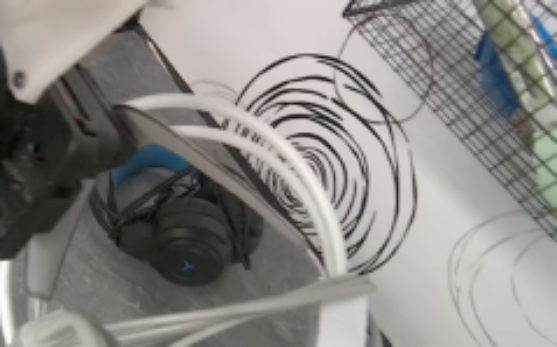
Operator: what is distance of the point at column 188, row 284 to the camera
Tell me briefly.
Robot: I'd say 0.483 m.
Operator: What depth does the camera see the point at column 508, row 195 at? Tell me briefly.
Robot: It's roughly 0.542 m from the lens.
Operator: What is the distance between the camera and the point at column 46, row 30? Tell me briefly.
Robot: Roughly 0.137 m.
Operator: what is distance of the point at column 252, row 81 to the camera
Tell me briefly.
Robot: Close to 0.701 m.
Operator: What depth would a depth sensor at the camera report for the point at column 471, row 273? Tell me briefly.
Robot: Its depth is about 0.579 m.
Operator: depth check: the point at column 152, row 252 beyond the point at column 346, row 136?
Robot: No.
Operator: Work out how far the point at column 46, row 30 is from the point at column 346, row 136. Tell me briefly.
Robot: The distance is about 0.522 m.
